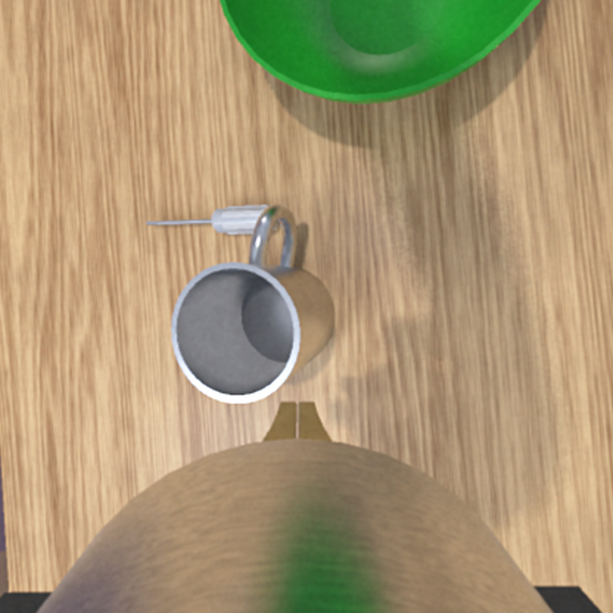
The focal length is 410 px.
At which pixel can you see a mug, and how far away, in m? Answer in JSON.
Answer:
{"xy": [252, 319], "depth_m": 0.297}

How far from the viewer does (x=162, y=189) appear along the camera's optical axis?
31.3 centimetres

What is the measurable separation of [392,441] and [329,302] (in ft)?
0.33

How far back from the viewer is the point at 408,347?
27.3cm

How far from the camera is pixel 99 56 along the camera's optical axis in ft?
1.05

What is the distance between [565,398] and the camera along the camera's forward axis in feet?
0.82

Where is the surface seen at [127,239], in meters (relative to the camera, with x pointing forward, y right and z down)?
(0.325, -0.143, -0.054)

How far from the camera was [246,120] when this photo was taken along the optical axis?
291 mm

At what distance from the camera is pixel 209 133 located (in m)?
0.30

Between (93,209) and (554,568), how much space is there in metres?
0.41

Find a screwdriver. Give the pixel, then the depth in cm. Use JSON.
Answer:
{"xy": [226, 220], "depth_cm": 28.1}

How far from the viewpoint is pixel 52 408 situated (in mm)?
357

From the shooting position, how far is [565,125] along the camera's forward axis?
0.781ft

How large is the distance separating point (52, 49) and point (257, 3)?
0.674ft

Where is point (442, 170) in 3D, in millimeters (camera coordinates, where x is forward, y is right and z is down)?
(258, 88, -88)
